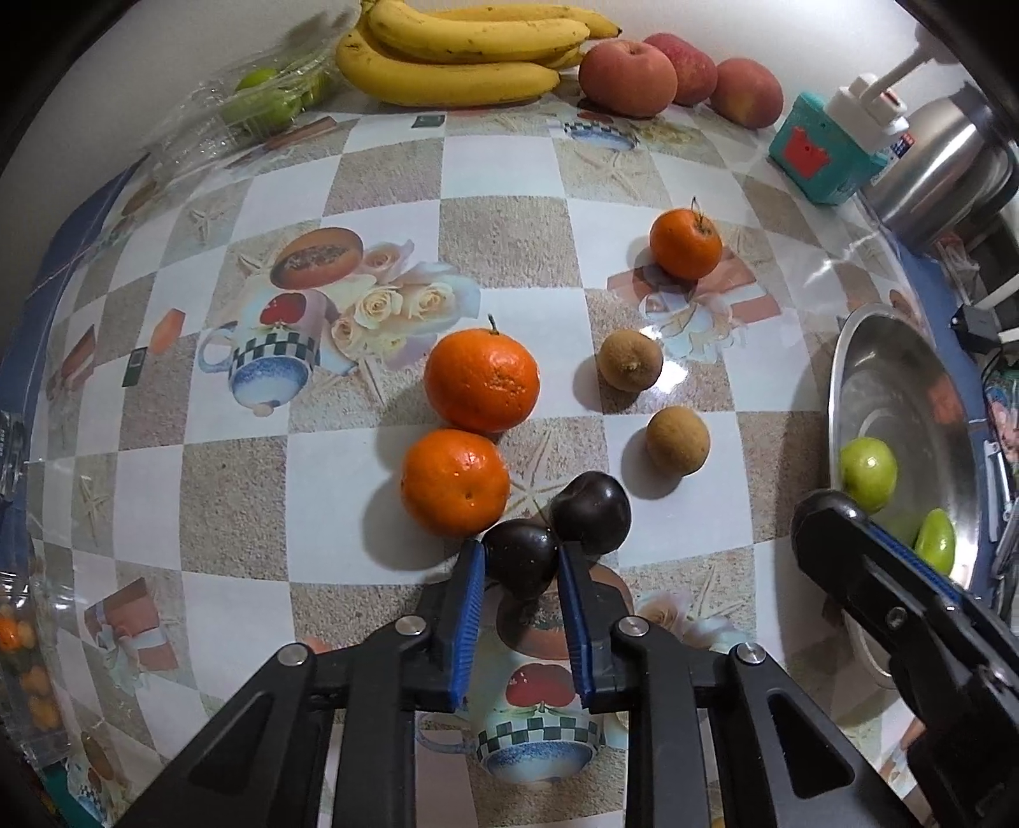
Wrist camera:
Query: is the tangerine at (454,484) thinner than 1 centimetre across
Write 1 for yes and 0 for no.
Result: 0
